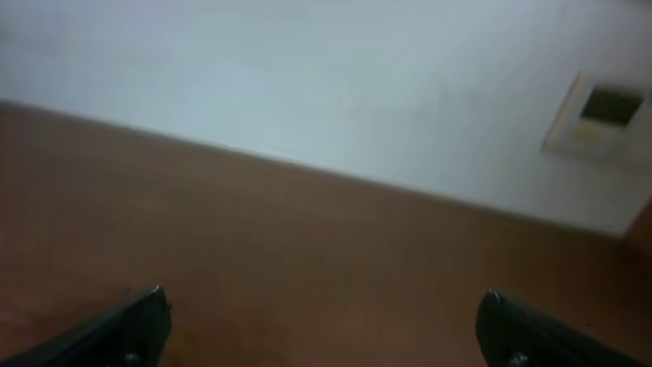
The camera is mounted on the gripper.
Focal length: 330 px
How far does the point at (52,15) lie from the point of view of this shot (centimeters)? Return JSON.
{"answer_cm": 58.6}
Estimate, in the real 3D scene, the distance from the point at (544,90) to the small rectangular plate at (601,106). Use centimeters. Return JSON.
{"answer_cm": 10.1}
How far away from the viewer does the small rectangular plate at (601,106) sit (centimeters)? Return JSON.
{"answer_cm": 55.8}
